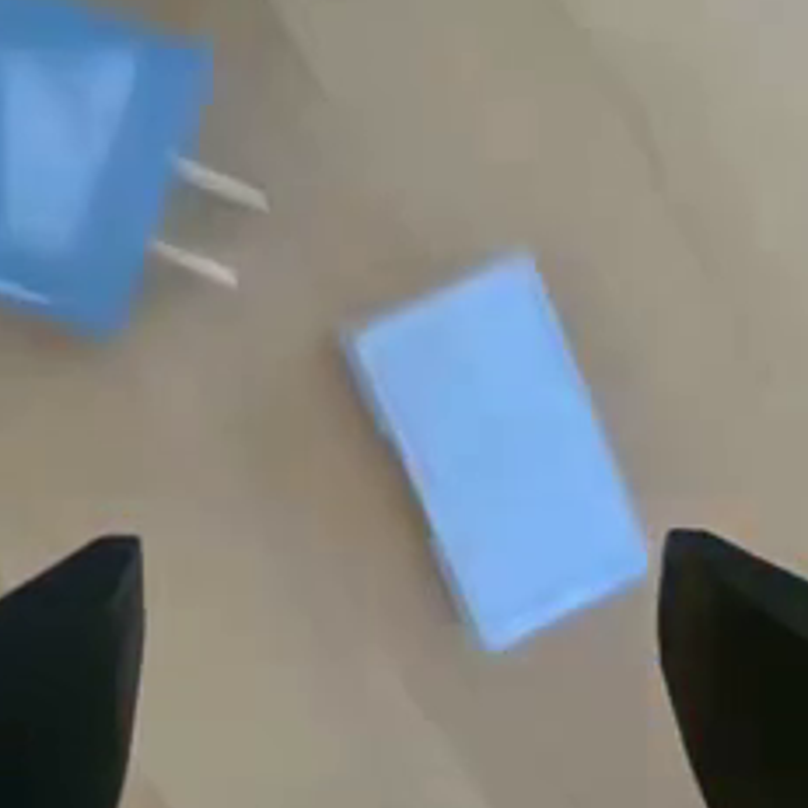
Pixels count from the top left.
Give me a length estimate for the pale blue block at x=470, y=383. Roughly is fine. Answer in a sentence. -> It's about 61 mm long.
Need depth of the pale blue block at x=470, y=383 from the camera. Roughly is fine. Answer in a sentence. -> Its depth is about 194 mm.
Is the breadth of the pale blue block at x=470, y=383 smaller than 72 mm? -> yep
